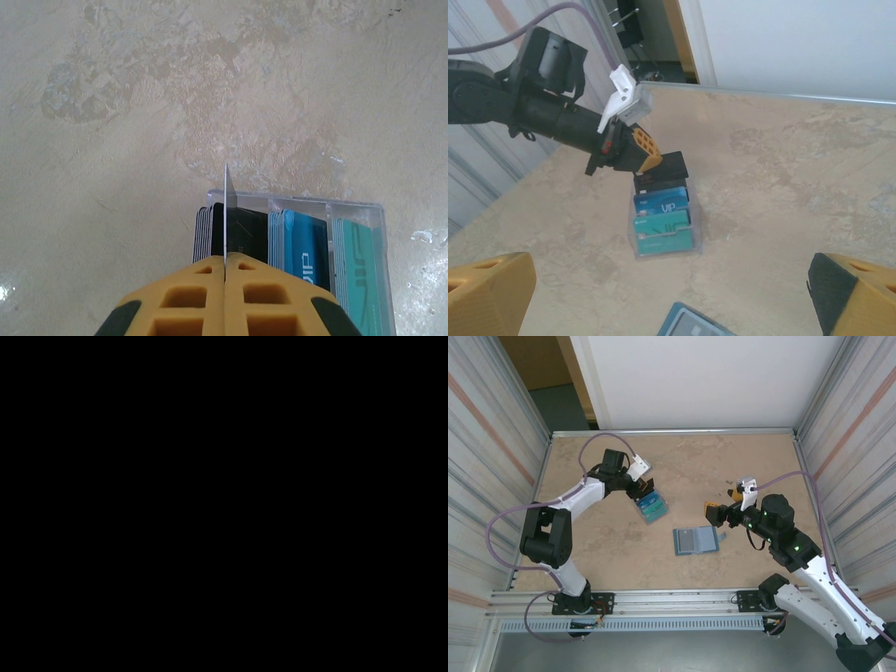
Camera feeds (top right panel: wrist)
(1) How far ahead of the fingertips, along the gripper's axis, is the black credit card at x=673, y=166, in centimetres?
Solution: 33.4cm
